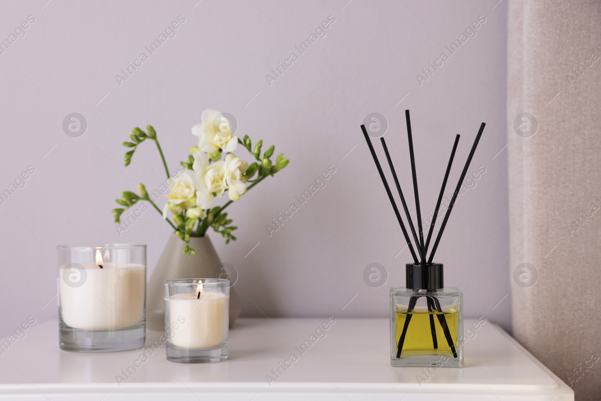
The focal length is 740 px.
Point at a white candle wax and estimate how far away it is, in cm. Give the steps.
Pixel: (104, 297)
Edges: (61, 309), (145, 286)
Size in pixels = sqrt((145 - 61)^2 + (309 - 286)^2) = 87 px
Real size: about 8.2 cm
Depth = focal length * real size / size in pixels = 740 * 8.2 / 87 = 69.7 cm
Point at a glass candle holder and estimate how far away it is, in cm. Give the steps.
Pixel: (101, 297)
Edges: (99, 351), (104, 246)
Size in pixels = sqrt((104 - 99)^2 + (351 - 246)^2) = 105 px
Real size: about 10.0 cm
Depth = focal length * real size / size in pixels = 740 * 10.0 / 105 = 70.5 cm
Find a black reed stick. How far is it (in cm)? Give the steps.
Pixel: (414, 187)
Edges: (406, 110), (424, 262)
Size in pixels = sqrt((424 - 406)^2 + (262 - 110)^2) = 153 px
Real size: about 14.0 cm
Depth = focal length * real size / size in pixels = 740 * 14.0 / 153 = 67.7 cm
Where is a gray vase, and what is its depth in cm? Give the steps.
Pixel: (184, 270)
Edges: (146, 303), (216, 253)
Size in pixels = sqrt((216 - 146)^2 + (303 - 253)^2) = 86 px
Real size: about 9.1 cm
Depth = focal length * real size / size in pixels = 740 * 9.1 / 86 = 78.3 cm
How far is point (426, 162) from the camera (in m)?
0.859
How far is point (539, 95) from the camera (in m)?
0.789
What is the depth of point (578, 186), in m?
0.782
